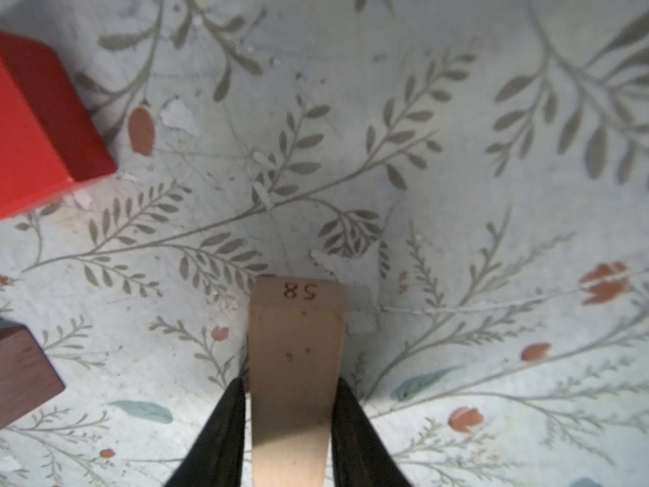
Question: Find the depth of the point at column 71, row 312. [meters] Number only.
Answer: 0.082

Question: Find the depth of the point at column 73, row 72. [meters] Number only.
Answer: 0.057

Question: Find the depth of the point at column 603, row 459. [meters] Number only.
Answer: 0.111

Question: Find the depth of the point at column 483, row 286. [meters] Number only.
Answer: 0.084

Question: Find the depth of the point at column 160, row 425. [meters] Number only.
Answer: 0.103

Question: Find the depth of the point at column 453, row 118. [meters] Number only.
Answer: 0.067

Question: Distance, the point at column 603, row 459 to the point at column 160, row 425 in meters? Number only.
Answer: 0.162

